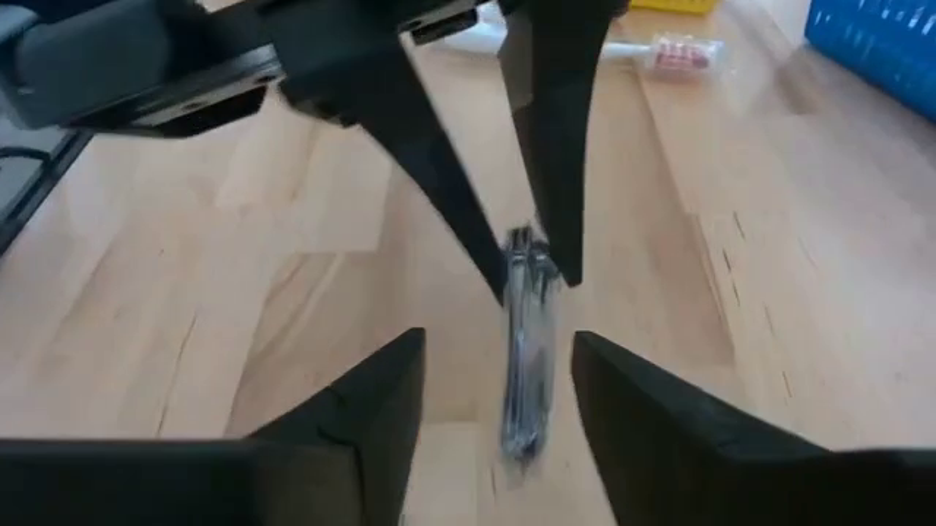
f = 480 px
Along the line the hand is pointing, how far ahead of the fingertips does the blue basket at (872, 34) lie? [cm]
approximately 17.0 cm
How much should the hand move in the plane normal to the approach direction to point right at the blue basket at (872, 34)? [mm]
right by 196 mm, then up by 82 mm
